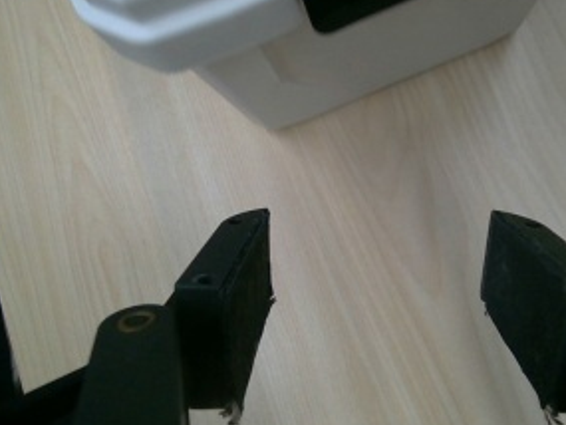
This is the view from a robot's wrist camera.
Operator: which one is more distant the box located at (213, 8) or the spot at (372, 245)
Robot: My answer is the spot at (372, 245).
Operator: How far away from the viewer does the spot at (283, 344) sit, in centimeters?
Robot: 23.6 cm, roughly.
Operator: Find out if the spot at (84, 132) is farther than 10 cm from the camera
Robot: yes
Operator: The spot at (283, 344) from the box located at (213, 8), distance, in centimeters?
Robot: approx 17.4 cm
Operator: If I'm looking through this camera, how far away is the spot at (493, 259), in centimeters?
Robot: That's 9.3 cm.
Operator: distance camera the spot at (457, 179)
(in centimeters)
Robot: 22.3 cm.
